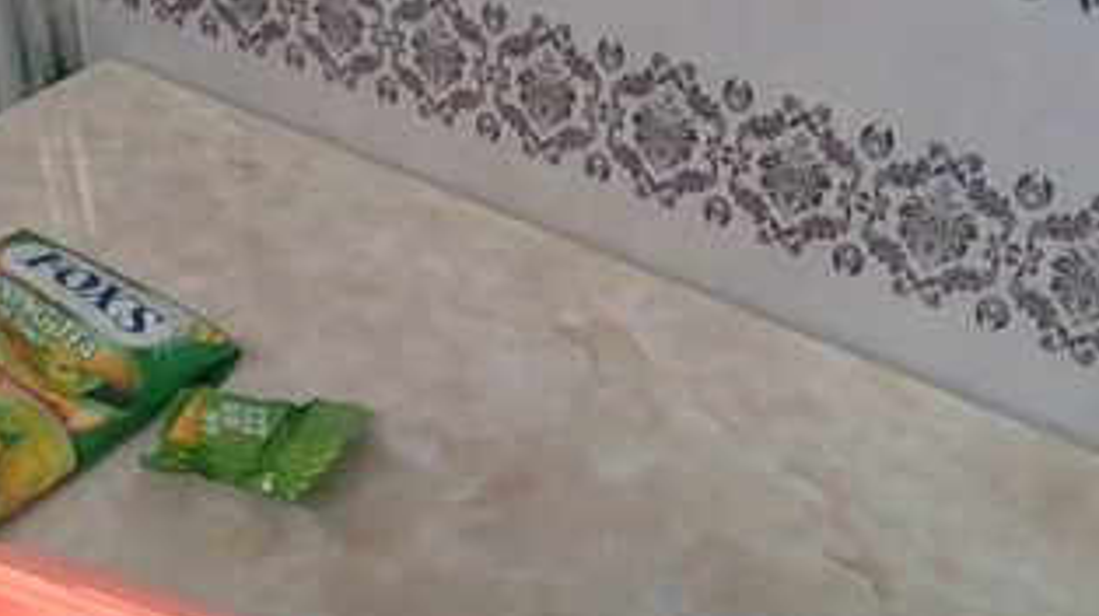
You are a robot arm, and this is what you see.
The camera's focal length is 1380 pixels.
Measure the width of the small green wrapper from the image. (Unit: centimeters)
3.5 cm
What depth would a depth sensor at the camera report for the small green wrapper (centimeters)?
52.4 cm
